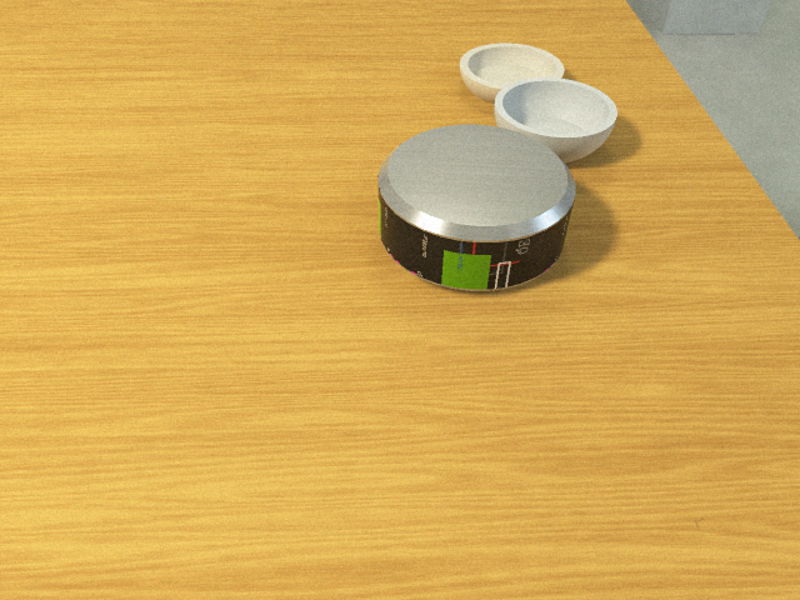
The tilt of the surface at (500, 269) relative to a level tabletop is 90°.
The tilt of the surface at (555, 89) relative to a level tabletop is 83°.
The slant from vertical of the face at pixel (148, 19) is 90°.
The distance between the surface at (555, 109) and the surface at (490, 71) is 6.3 centimetres.
